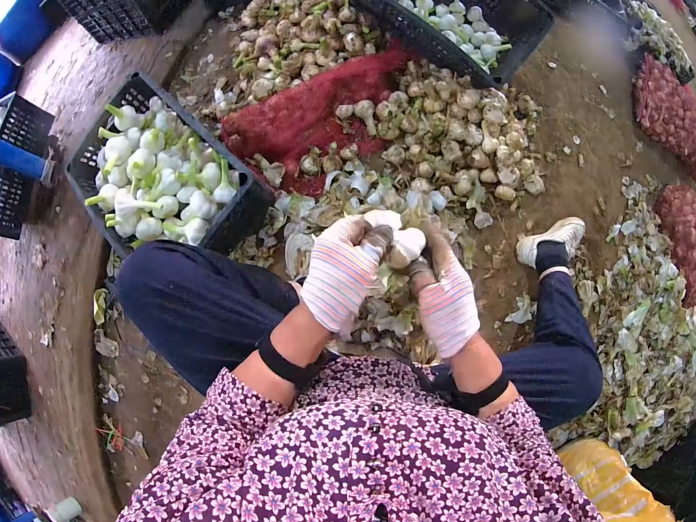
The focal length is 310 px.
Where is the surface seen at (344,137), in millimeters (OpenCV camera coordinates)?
(-10, -306, 716)

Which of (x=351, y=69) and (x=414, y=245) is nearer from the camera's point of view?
(x=414, y=245)

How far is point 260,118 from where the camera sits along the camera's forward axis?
26.72 inches

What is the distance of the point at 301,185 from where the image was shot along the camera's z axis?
71.5 cm

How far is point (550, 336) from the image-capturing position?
48.8cm

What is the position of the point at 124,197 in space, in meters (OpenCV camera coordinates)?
(-0.427, -0.116, 0.457)

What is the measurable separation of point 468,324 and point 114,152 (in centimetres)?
69.1

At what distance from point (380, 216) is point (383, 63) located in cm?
53.9

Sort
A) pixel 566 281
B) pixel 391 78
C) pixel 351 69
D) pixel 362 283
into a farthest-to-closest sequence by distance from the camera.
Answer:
pixel 391 78 > pixel 351 69 > pixel 566 281 > pixel 362 283

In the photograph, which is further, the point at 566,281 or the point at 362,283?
the point at 566,281

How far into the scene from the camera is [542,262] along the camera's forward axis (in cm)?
64.2

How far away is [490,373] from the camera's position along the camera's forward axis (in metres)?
0.309

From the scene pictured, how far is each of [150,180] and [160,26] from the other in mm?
722

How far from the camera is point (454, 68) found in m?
0.639

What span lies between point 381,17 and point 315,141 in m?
0.376

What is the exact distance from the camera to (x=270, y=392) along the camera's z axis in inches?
11.89

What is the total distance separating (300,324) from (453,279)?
0.564 ft

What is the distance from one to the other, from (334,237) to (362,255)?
0.111 feet

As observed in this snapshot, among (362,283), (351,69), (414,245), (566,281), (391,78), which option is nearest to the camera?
(362,283)

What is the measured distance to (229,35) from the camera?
74.1 cm

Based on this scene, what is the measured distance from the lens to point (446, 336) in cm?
32.3

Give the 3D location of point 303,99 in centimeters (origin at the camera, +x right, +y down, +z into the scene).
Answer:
(-10.8, -38.5, 65.4)

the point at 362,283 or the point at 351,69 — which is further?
the point at 351,69
